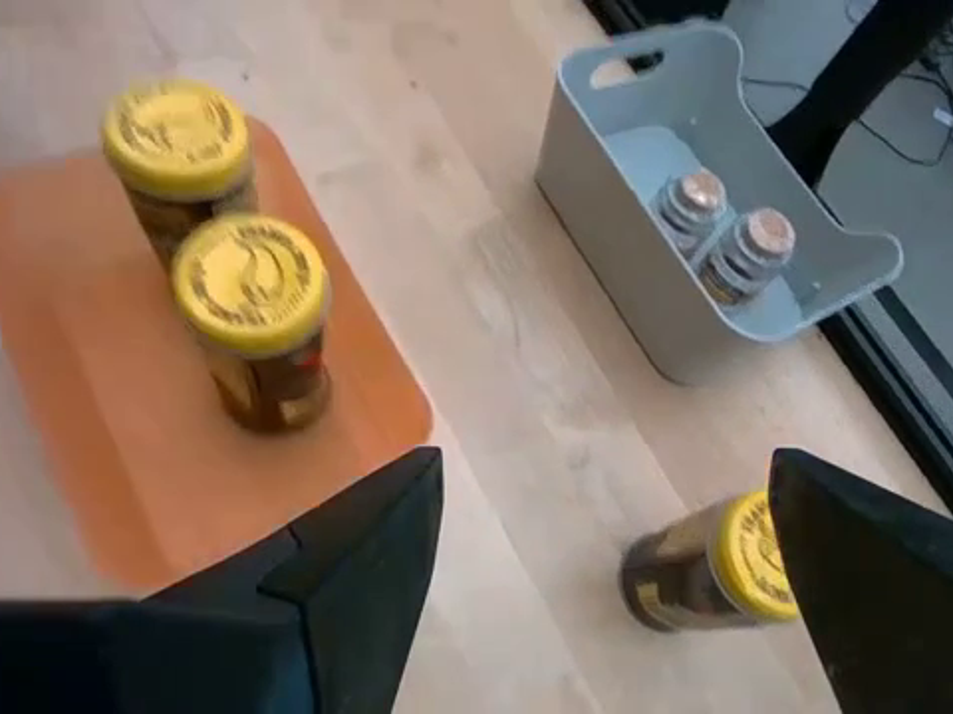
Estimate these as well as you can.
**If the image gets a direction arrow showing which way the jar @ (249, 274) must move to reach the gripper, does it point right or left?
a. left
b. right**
b

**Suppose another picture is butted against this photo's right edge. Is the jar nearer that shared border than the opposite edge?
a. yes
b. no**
b

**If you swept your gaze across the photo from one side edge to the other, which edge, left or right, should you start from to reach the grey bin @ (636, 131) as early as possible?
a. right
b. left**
a

